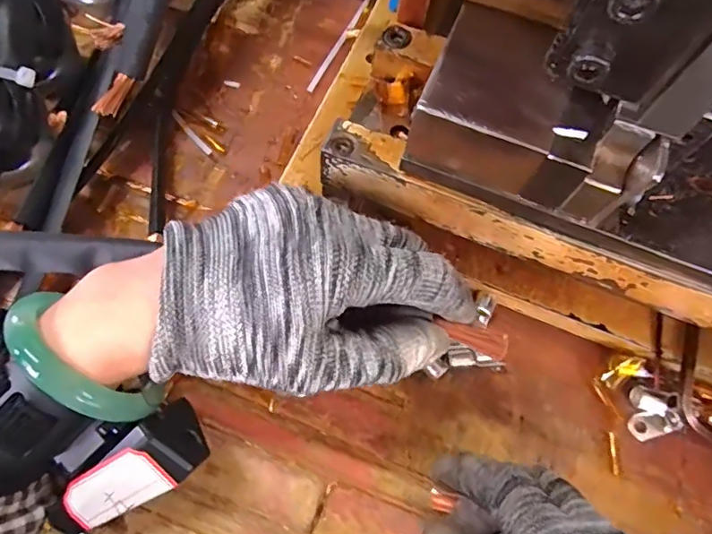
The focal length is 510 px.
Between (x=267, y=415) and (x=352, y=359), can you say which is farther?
(x=267, y=415)

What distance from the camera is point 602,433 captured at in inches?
10.68

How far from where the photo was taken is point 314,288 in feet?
0.552

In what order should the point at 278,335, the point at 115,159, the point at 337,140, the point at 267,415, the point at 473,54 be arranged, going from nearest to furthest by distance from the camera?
the point at 278,335, the point at 473,54, the point at 337,140, the point at 267,415, the point at 115,159

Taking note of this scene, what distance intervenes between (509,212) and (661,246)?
5.7cm

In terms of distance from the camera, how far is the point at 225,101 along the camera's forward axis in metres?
0.336

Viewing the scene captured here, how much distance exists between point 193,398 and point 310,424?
62 mm

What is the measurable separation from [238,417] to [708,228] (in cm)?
22.5

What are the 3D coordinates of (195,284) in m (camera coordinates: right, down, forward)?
(-0.058, 0.006, 0.179)

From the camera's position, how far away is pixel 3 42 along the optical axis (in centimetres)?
25.6

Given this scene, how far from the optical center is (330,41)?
36.2 centimetres

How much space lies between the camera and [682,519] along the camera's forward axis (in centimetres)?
26.1

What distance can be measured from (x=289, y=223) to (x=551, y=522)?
0.142 metres

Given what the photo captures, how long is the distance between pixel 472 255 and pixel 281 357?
0.483ft

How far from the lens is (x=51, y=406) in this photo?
0.184m

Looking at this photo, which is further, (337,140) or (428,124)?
(337,140)

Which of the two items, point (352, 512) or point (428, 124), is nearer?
point (428, 124)

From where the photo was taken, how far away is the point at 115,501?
20.8cm

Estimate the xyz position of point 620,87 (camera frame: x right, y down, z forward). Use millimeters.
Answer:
(67, -46, 137)

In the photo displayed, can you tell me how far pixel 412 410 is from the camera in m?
0.269

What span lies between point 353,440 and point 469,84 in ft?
0.576

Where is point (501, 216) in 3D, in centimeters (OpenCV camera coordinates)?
(6.0, -2.2, 22.2)

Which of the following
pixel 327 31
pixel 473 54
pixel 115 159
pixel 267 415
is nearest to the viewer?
pixel 473 54
